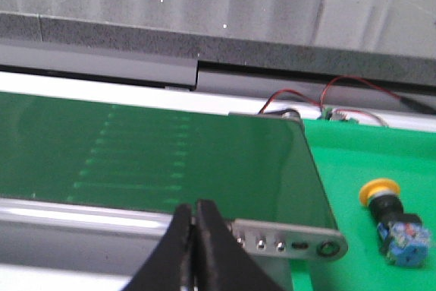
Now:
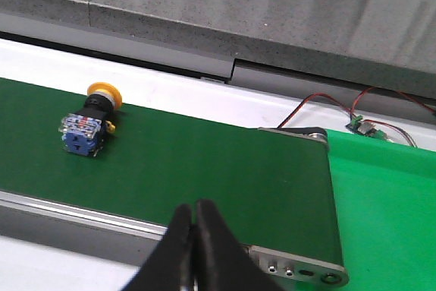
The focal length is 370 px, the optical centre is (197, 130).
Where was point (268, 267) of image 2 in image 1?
[256, 243]
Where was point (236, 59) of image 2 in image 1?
[199, 62]
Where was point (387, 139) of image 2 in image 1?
[361, 124]
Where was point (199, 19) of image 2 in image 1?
[156, 24]
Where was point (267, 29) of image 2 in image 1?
[226, 29]
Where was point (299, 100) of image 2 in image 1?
[268, 98]
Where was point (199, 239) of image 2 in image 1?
on the gripper
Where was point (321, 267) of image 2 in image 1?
[314, 235]
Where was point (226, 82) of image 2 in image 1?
[191, 90]
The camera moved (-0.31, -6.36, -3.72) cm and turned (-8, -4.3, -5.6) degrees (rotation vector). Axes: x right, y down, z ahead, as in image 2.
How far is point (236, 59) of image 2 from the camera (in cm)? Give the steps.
Same point in image 1: (199, 62)
Lens distortion: small
Without the rotation = (199, 62) rotated by (8, 4.3, 5.6) degrees = (237, 8)
Shift in y = 8 - 59 = -51 px
Pixels from centre = 8 - 130 = -122 px
Depth = (focal length * move down - pixels from centre * move ahead) / shift = (370 * (-6.36) - (-122) * (-3.72)) / (-51) = (-2353.2 - 453.84) / (-51) = -2807.04 / (-51) = 55.0 cm
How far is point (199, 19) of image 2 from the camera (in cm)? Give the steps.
Same point in image 1: (156, 24)
Lens distortion: small
Without the rotation = (156, 24) rotated by (8, 4.3, 5.6) degrees = (196, -36)
Shift in y = -36 - 19 = -55 px
Pixels from centre = -36 - 130 = -166 px
Depth = (focal length * move down - pixels from centre * move ahead) / shift = (370 * (-6.36) - (-166) * (-3.72)) / (-55) = (-2353.2 - 617.52) / (-55) = -2970.72 / (-55) = 54.0 cm
